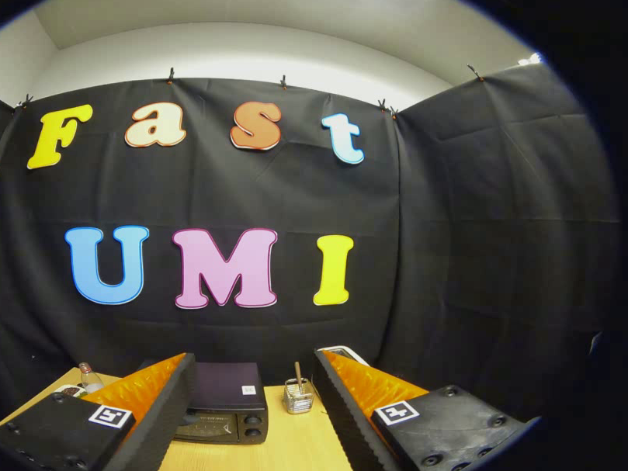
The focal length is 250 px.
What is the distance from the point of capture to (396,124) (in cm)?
119.3

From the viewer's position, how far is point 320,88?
1030 millimetres

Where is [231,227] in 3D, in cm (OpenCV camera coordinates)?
(-27.0, -3.0, 79.7)

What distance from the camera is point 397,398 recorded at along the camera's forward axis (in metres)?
0.082

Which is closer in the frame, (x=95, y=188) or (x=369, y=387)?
(x=369, y=387)

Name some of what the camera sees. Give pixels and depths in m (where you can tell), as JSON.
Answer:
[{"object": "wooden table", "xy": [234, 467]}, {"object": "dark toaster oven", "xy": [223, 407], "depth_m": 0.408}, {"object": "small wire holder", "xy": [299, 396]}, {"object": "little glass bottle", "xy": [90, 377]}]

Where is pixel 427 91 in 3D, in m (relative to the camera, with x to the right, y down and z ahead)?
(0.973, -1.252, 1.456)

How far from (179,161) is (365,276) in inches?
33.91

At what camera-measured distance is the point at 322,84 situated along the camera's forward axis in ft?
3.424

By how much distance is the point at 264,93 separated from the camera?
0.880 metres

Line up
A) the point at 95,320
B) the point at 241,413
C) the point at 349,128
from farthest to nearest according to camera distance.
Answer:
the point at 349,128
the point at 95,320
the point at 241,413

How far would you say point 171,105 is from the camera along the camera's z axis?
715 millimetres

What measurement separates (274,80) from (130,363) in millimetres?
1513

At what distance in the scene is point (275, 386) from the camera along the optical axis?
80.6cm

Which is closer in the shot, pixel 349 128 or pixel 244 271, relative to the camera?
pixel 244 271

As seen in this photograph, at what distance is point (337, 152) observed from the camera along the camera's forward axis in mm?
988

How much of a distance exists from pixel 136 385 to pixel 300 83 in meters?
1.299

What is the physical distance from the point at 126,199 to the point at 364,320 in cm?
105.7
